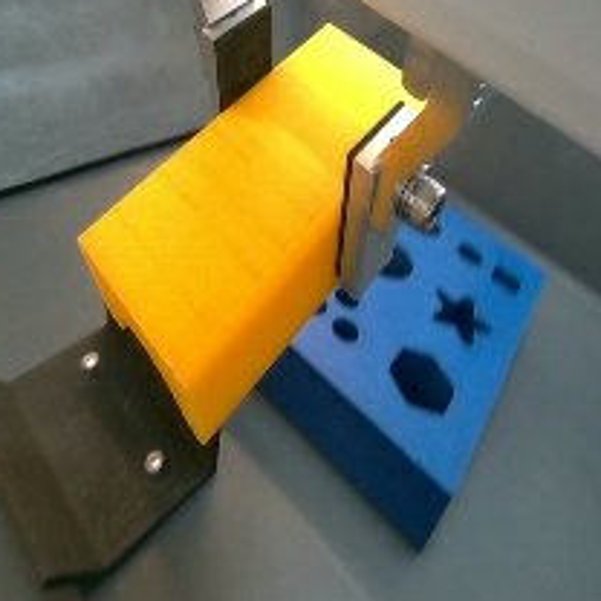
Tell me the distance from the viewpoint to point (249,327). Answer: The camera is 10.5 centimetres from point (249,327).
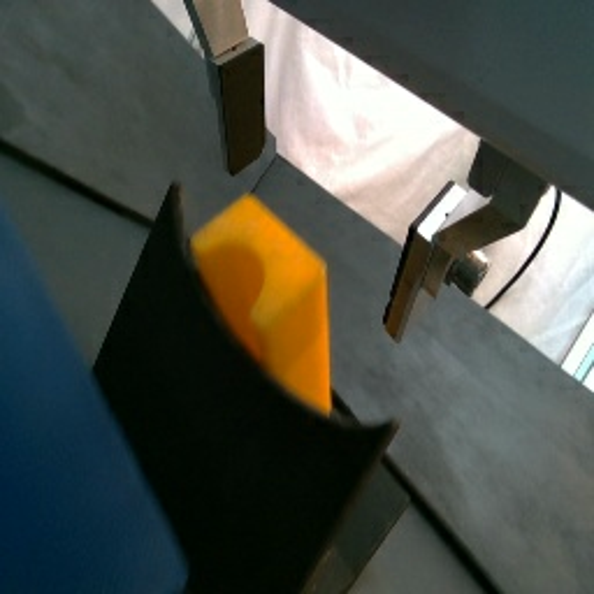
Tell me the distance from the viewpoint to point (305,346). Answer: The camera is 13.2 centimetres from point (305,346).
